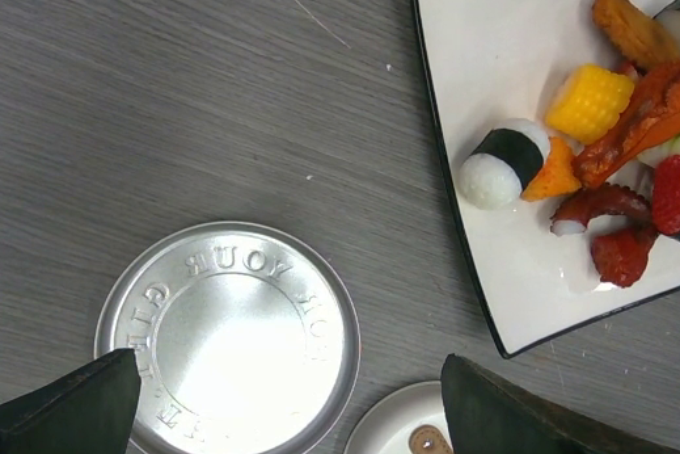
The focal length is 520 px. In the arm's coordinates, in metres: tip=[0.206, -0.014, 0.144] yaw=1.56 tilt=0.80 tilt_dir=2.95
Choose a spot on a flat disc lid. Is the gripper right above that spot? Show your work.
Flat disc lid: pixel (228, 348)
Going straight down, the gripper lands at: (244, 311)
Gap right in the picture ≈ -0.009 m
Gap up in the picture ≈ -0.020 m
Picture right, in the arm's axes = (cos(yaw), sin(yaw)) = (cos(1.56), sin(1.56)) = (0.011, 1.000)
Picture up, in the arm's axes = (-sin(yaw), cos(yaw)) = (-1.000, 0.011)
Move = gap right * picture right + gap up * picture up = -0.009 * (0.011, 1.000) + (-0.020) * (-1.000, 0.011) = (0.020, -0.009) m
Target = tip + move = (0.206, -0.014) + (0.020, -0.009) = (0.226, -0.023) m
Distance to move = sqrt(0.020^2 + (-0.009)^2) = 0.022 m
Lined up (within 0.02 m)? 0.022 >= 0.02, so no
